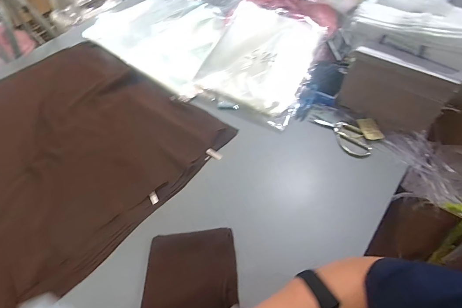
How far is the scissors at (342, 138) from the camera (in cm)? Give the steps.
Edge pixels: (318, 118), (361, 158)
Real size across the line of sight ≈ 13.7 cm
Apparent size = √((361 - 318)² + (158 - 118)²) = 59 px
Focal length ≈ 290 px
Distance from the camera = focal length × real size / apparent size = 290 × 13.7 / 59 = 67.3 cm
